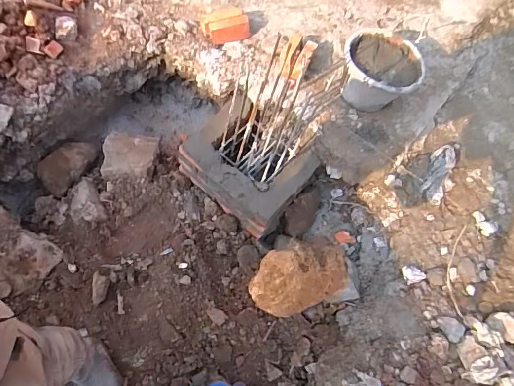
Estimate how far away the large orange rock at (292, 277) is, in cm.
84.6
